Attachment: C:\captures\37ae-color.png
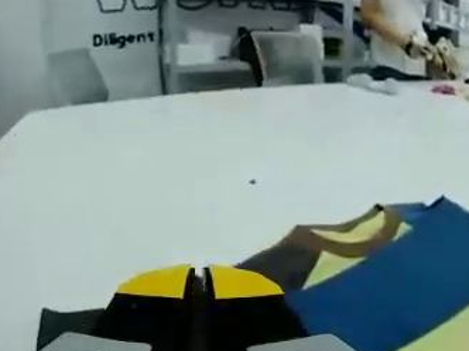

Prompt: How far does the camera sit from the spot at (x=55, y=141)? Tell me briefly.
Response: The spot at (x=55, y=141) sits about 0.540 meters away.

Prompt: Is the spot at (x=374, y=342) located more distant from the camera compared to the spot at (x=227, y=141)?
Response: No.

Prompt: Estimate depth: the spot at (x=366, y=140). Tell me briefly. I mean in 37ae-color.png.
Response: It's about 0.554 meters away.

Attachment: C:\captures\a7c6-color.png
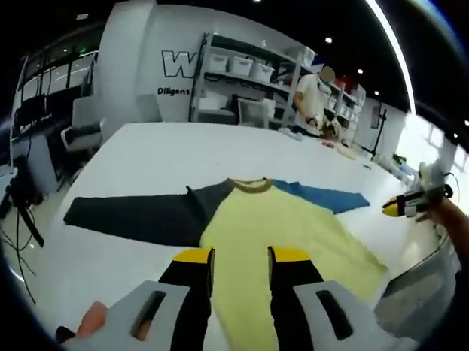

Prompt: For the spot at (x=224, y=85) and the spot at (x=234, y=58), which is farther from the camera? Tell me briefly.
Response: the spot at (x=224, y=85)

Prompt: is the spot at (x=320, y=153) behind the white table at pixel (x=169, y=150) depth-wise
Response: Yes.

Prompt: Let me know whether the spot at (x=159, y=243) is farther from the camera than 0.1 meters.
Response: Yes.

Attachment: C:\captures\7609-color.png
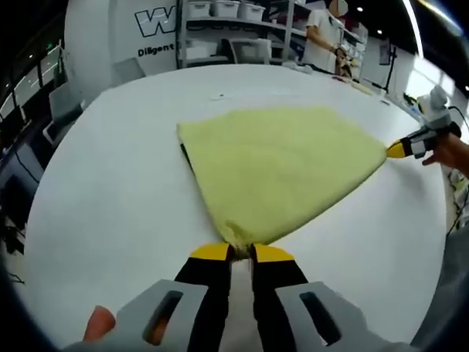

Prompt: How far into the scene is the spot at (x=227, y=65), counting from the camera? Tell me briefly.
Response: Roughly 0.787 meters from the viewpoint.

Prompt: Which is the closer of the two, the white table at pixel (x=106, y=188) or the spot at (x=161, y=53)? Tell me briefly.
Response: The white table at pixel (x=106, y=188) is closer.

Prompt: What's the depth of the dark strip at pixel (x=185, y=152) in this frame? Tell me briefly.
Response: It's 0.203 meters away.

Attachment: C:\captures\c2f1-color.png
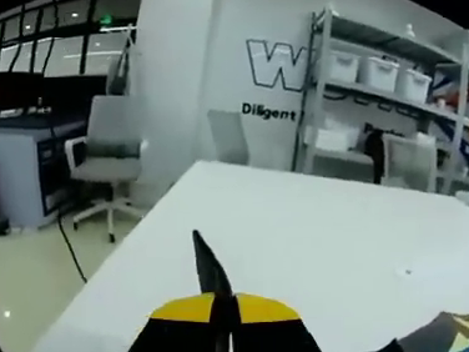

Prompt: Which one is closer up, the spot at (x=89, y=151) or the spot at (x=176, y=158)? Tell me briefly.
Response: It looks like the spot at (x=89, y=151) is nearer.

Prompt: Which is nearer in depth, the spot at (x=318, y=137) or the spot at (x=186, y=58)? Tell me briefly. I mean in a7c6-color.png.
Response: That would be the spot at (x=318, y=137).

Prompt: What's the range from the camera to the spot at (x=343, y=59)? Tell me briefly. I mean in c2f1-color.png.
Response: That's 1.795 meters.

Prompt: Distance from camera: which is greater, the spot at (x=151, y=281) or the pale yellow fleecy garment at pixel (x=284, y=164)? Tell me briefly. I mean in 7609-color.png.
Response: That's the pale yellow fleecy garment at pixel (x=284, y=164).

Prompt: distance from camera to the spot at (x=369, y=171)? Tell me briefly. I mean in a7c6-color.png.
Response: It's 0.881 meters away.

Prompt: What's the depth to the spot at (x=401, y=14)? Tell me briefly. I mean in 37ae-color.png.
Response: Depth: 1.175 meters.

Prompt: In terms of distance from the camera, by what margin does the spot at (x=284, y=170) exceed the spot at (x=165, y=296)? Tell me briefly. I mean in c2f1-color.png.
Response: The spot at (x=284, y=170) is farther by 2.292 meters.

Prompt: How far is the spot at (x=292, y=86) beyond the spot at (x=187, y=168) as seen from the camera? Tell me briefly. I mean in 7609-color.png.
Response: The spot at (x=292, y=86) is 0.307 meters farther back.

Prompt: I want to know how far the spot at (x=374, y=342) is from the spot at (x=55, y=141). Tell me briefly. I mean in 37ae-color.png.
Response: Looks like 0.624 meters.

